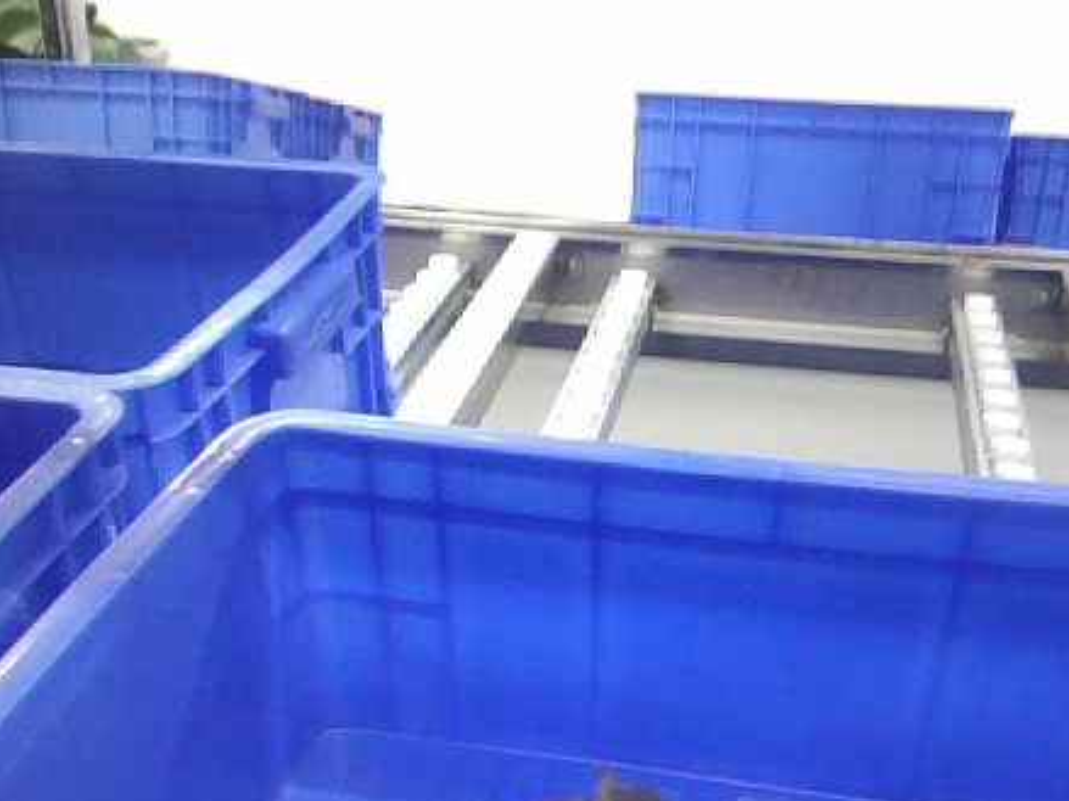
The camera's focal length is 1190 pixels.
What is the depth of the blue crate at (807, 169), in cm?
106.6
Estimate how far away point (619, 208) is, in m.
1.151
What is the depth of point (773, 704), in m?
0.470
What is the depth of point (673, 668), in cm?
47.0
